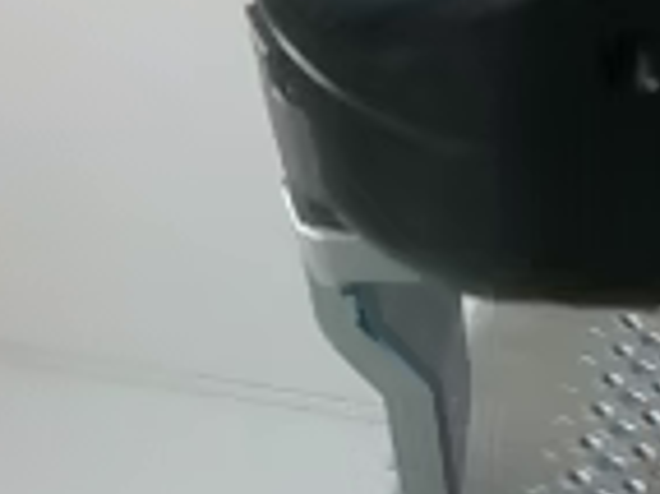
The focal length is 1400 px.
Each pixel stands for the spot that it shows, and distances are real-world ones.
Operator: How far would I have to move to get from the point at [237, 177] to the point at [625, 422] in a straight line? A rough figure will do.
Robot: Straight line: 1.0 meters.
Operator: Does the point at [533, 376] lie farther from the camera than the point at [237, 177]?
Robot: no
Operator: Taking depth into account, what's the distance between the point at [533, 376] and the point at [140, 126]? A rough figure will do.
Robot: Approximately 1.0 meters.
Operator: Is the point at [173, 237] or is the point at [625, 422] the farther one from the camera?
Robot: I think the point at [173, 237].
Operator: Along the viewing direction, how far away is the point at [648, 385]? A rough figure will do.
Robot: Somewhere near 0.5 meters.
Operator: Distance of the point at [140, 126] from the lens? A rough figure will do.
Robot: Roughly 1.5 meters.
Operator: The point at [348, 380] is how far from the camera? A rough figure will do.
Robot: Its depth is about 1.6 meters.
